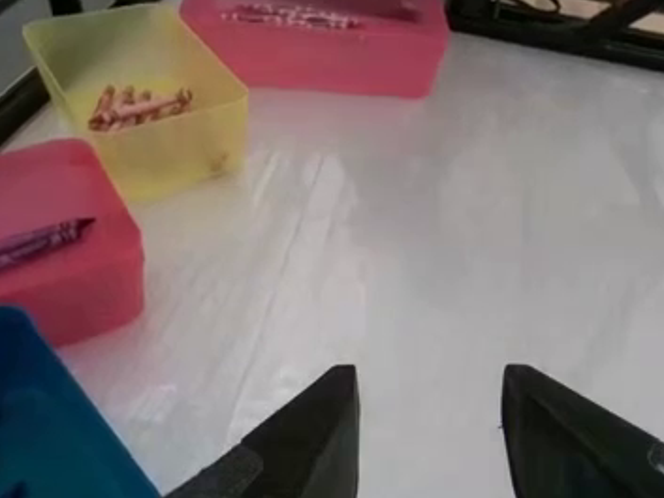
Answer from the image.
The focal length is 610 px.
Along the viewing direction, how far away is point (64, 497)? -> The depth is 313 millimetres.
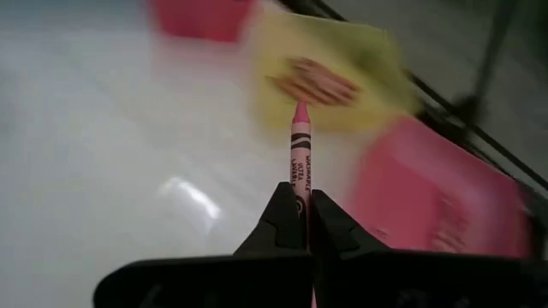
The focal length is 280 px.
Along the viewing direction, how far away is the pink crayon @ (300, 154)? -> The depth is 100 millimetres.
